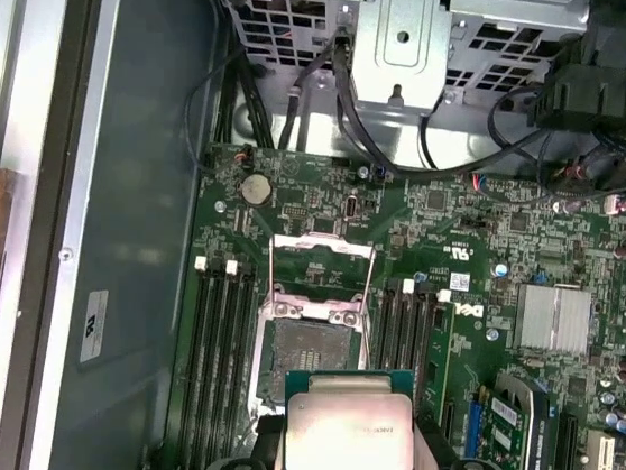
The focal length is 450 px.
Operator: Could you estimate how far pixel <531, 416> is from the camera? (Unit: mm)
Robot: roughly 224 millimetres
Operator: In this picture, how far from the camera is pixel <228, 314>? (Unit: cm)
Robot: roughly 30 centimetres
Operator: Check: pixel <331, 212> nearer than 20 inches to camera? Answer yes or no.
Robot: yes
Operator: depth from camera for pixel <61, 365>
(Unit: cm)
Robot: roughly 15 centimetres
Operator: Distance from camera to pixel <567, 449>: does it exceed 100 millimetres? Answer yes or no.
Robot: yes
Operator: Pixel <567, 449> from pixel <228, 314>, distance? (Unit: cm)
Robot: roughly 24 centimetres
